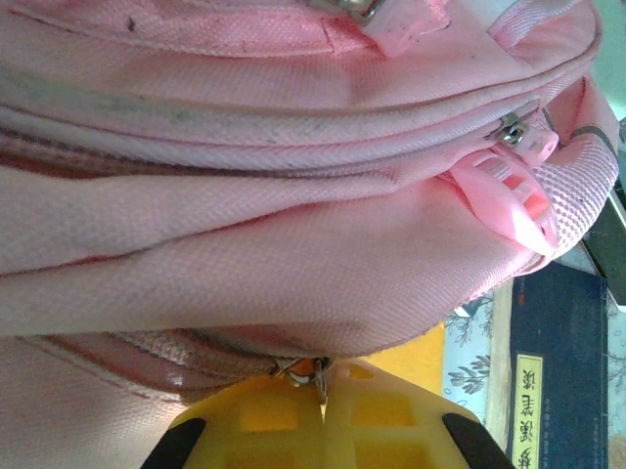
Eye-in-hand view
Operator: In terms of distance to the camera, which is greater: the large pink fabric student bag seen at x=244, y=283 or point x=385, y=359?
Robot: point x=385, y=359
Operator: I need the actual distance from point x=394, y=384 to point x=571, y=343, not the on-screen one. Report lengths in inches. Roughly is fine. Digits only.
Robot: 12
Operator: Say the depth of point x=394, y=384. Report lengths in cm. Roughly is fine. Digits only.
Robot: 7
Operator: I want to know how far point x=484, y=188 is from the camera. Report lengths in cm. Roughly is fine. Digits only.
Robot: 12
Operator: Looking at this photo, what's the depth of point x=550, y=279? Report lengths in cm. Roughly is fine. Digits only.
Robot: 31
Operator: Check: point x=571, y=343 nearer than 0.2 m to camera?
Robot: No.
